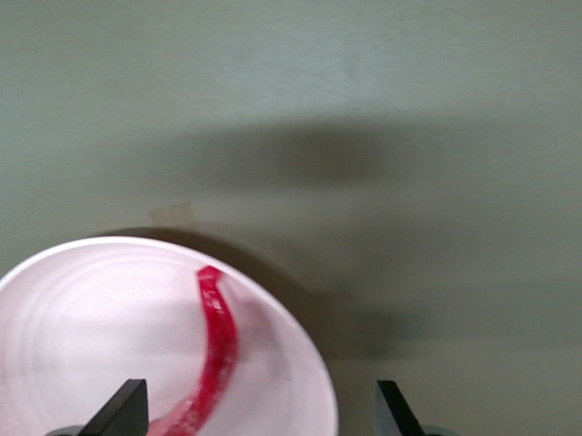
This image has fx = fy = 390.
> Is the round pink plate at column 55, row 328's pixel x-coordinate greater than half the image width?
No.
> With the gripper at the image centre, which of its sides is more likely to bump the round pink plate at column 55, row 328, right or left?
Left.
